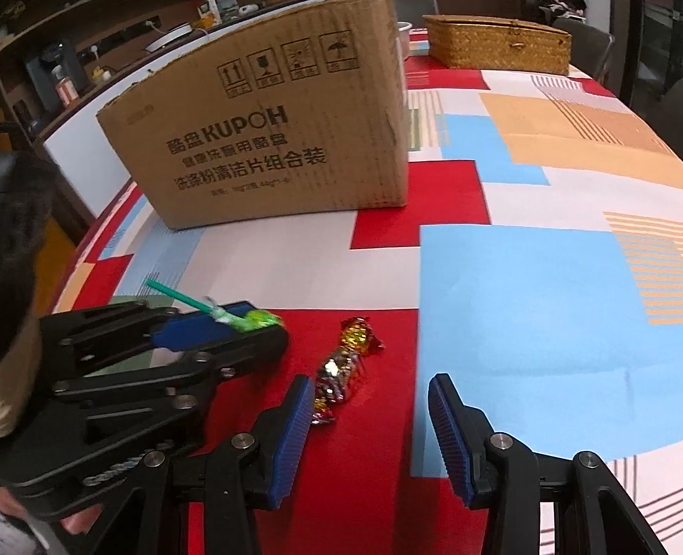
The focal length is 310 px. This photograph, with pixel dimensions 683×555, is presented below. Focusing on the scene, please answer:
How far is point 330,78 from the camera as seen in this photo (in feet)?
0.472

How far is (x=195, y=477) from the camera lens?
0.214 feet

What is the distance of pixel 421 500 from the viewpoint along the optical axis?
0.107 meters

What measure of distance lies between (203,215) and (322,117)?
14.7 centimetres

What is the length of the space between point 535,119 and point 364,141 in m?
0.247

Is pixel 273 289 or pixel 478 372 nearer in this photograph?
pixel 478 372

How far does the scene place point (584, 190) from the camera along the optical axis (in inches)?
7.53

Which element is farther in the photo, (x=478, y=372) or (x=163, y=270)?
(x=163, y=270)

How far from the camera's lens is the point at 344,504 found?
11.4cm

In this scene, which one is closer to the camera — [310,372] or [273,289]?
[310,372]

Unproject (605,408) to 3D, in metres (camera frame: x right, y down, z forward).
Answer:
(0.130, 0.063, 0.103)

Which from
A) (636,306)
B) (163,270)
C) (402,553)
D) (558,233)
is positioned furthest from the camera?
(163,270)

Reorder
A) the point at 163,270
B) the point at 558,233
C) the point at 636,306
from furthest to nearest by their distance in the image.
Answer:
the point at 163,270 > the point at 558,233 > the point at 636,306

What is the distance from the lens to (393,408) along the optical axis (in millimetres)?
137

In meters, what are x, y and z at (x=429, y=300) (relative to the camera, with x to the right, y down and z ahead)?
(0.049, 0.013, 0.168)

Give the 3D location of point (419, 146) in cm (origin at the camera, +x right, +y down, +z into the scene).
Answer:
(7.1, -12.4, 26.8)

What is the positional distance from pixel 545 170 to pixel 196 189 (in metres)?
0.291

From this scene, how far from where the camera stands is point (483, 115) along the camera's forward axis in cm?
29.1

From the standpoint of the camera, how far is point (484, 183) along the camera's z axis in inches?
8.58

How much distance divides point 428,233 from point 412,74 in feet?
1.234

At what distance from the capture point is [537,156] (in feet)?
0.749

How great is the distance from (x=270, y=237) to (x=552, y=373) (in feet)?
0.687

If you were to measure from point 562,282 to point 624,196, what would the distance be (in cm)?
13.5
